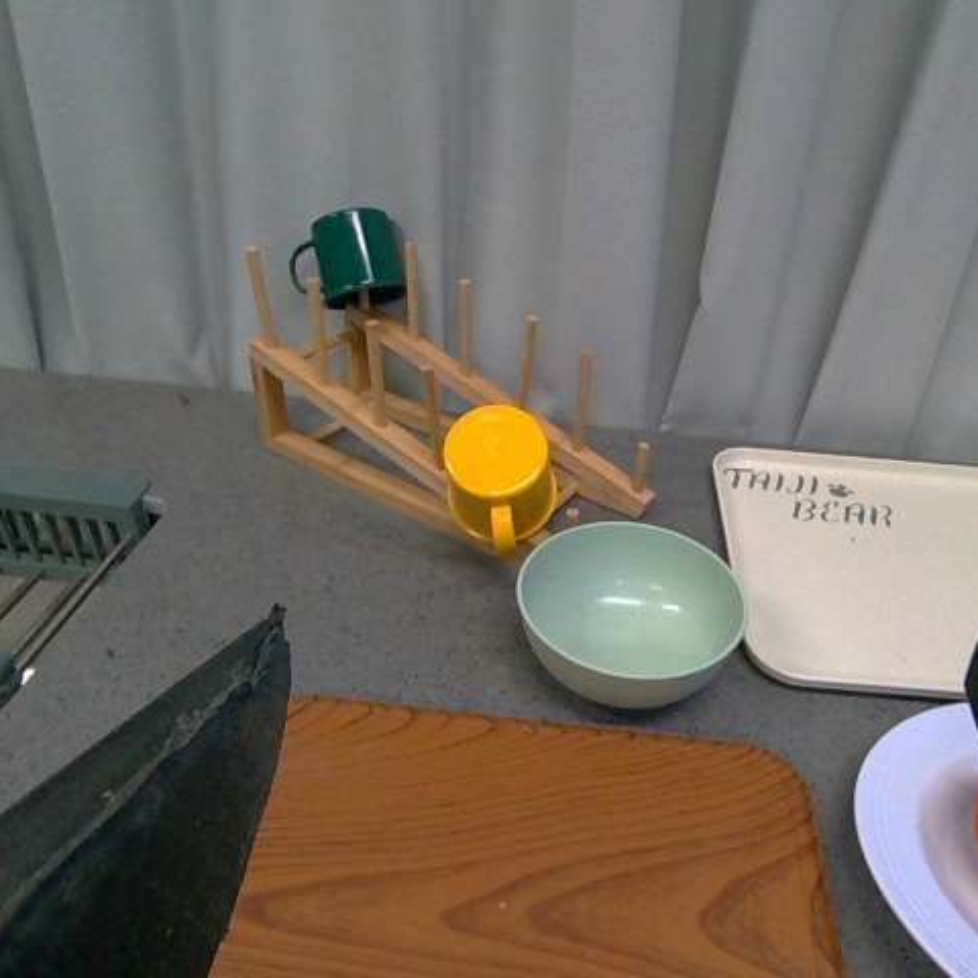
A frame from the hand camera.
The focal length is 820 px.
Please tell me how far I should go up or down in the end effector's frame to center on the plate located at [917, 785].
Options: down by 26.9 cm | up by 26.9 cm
down by 26.9 cm
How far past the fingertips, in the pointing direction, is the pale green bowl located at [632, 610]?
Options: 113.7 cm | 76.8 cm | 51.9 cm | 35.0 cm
35.0 cm
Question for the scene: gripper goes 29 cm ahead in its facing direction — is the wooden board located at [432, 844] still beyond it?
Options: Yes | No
No
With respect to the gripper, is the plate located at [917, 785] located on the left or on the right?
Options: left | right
right
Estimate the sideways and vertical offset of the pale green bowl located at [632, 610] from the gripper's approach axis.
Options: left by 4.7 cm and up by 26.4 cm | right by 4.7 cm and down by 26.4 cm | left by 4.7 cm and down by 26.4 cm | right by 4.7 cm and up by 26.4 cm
right by 4.7 cm and down by 26.4 cm
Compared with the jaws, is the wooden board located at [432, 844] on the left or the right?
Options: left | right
left
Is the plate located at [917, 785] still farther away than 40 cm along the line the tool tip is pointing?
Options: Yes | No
No
